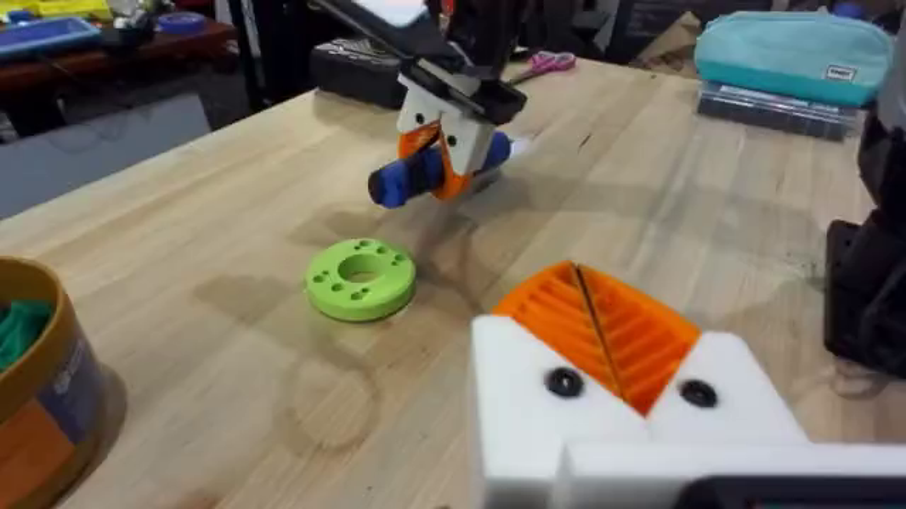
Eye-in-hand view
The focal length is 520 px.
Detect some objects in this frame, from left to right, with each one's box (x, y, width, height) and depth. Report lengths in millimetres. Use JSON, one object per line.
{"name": "yellow round container", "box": [0, 257, 103, 251], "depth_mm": 260}
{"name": "blue plastic tray", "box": [0, 17, 101, 44], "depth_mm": 1205}
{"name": "blue tape roll", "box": [157, 11, 50, 24], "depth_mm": 1439}
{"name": "green plastic ring", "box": [304, 239, 112, 83], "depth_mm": 435}
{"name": "black box", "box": [310, 38, 96, 71], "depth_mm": 732}
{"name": "blue tape roll", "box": [368, 131, 143, 77], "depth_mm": 456}
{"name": "pink scissors", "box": [508, 51, 70, 34], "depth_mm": 889}
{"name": "teal pencil case", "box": [695, 11, 198, 95], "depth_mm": 677}
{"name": "clear plastic box", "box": [698, 82, 161, 58], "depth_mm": 691}

